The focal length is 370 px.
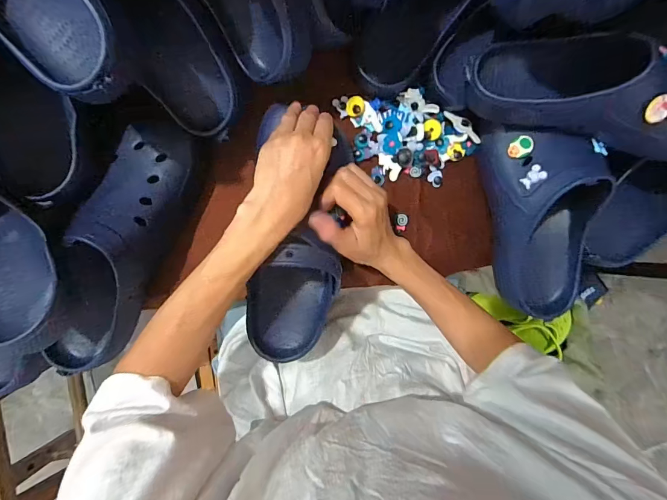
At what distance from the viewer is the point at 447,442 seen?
344mm

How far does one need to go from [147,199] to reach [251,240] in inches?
5.89

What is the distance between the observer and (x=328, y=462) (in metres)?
0.304

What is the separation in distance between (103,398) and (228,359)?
0.231 metres

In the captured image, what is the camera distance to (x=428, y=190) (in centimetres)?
48.7

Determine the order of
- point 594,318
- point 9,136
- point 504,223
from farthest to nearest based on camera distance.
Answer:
point 594,318 → point 504,223 → point 9,136

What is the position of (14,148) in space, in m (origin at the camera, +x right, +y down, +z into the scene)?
(-0.323, -0.103, 0.374)

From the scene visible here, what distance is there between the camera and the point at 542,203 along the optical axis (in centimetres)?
41.6

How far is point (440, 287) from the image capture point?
1.400 feet

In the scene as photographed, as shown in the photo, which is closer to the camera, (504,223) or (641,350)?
(504,223)

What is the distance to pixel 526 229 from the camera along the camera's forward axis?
43.4cm

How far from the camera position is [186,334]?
33.5 centimetres

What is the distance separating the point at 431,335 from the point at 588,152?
1.020ft

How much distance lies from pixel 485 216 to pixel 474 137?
0.341 ft

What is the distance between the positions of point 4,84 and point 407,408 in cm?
52.3

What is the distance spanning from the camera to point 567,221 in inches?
18.17

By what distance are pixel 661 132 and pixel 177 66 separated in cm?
49.3

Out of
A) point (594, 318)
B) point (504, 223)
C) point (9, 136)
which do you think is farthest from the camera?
point (594, 318)

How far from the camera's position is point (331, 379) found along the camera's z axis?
48.1 cm

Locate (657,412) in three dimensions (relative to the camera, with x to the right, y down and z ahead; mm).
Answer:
(1049, 527, 1198)

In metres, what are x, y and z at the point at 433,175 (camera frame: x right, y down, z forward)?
(0.130, -0.097, 0.483)

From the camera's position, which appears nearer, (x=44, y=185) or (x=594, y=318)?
(x=44, y=185)

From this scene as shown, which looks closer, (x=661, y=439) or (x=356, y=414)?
(x=356, y=414)
